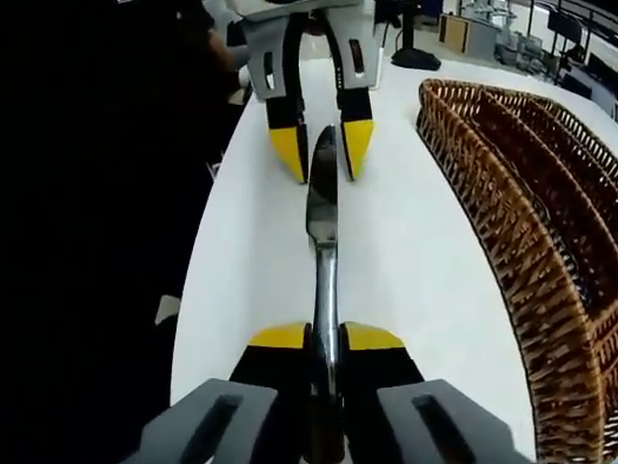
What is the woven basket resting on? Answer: The woven basket is on the white table.
How long would a straight line from the knife at column 324, row 216 to the white bench at column 404, row 249 be? No need to be exact. Answer: Looks like 6 centimetres.
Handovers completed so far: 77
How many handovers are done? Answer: 77 handovers
The point at column 286, row 310 — depth? No need to be exact. Answer: About 14 centimetres.
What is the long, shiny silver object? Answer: A table knife
The point at column 317, row 174 is how far from the camera? No need to be exact. Answer: It's 16 centimetres away.
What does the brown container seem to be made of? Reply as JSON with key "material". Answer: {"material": "wicker"}
